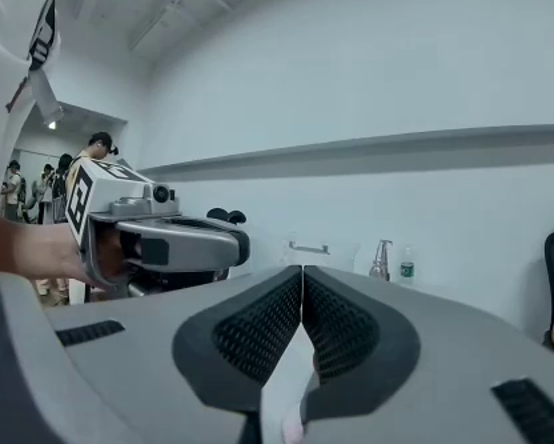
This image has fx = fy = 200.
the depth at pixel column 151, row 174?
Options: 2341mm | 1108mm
2341mm
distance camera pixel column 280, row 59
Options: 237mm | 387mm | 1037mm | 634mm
1037mm
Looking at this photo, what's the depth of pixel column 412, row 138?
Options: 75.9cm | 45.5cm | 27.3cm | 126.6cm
75.9cm
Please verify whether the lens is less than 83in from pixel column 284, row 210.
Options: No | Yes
Yes
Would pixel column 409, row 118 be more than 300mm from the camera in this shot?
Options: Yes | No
Yes
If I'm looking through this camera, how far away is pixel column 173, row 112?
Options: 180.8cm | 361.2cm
180.8cm
